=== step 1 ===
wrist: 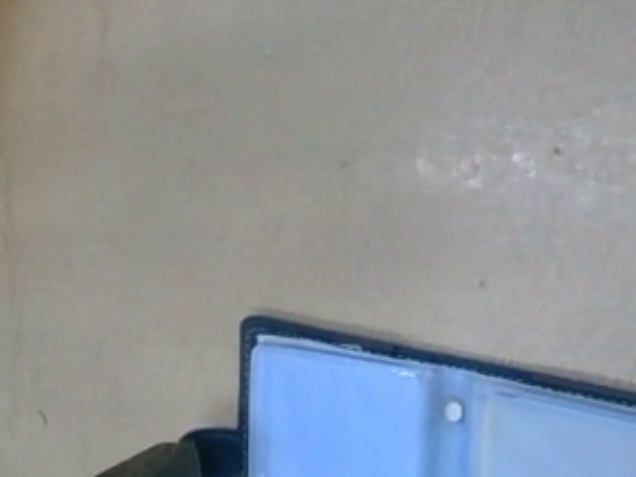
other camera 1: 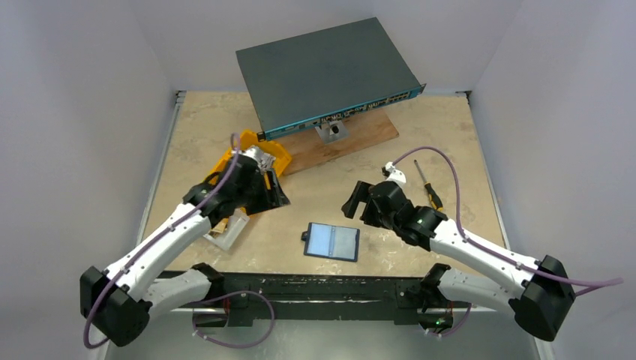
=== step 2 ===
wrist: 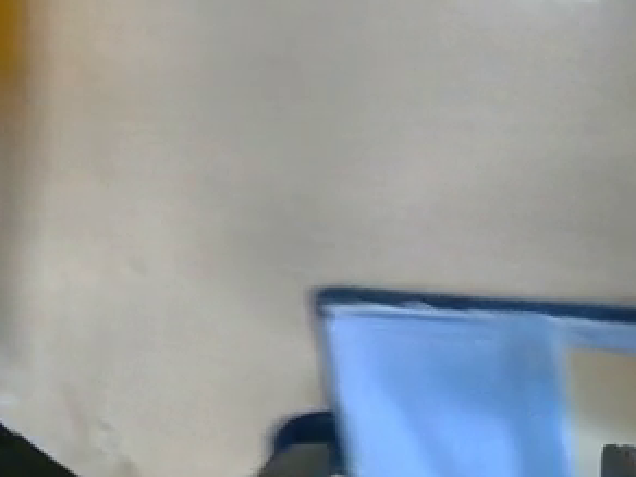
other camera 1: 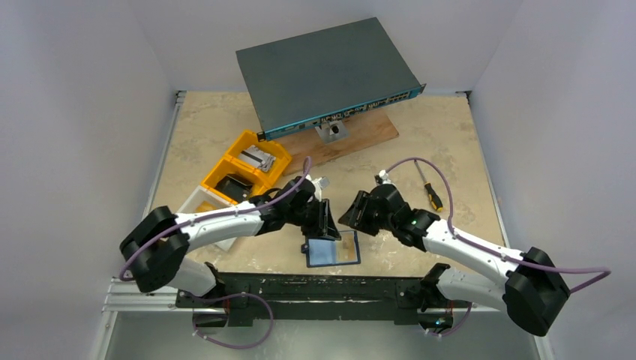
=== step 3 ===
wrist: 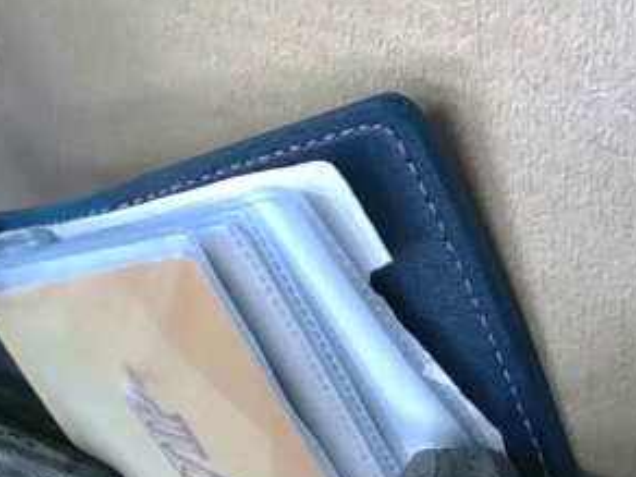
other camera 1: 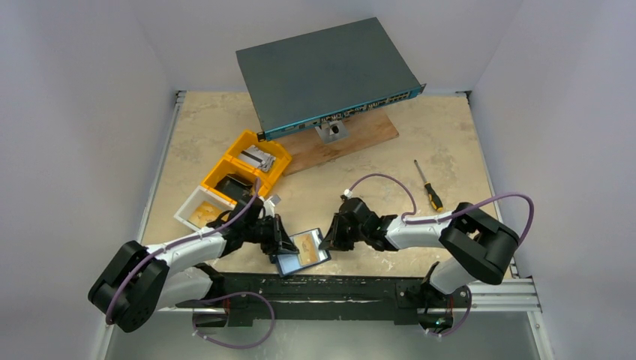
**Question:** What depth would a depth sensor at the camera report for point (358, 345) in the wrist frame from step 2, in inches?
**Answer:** 10.3

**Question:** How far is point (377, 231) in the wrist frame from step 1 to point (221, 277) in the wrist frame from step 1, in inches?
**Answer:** 2.5

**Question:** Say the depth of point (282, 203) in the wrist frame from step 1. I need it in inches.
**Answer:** 11.7

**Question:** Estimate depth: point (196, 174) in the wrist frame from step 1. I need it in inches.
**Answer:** 12.6

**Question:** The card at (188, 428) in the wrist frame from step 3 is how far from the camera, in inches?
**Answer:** 6.6

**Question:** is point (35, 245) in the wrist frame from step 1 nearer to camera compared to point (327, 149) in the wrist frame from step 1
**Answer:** no

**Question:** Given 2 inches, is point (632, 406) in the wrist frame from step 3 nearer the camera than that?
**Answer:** no

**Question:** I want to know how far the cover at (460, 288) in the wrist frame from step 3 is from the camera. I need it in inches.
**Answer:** 4.9

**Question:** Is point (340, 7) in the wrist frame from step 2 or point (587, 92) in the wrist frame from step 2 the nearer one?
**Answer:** point (587, 92) in the wrist frame from step 2

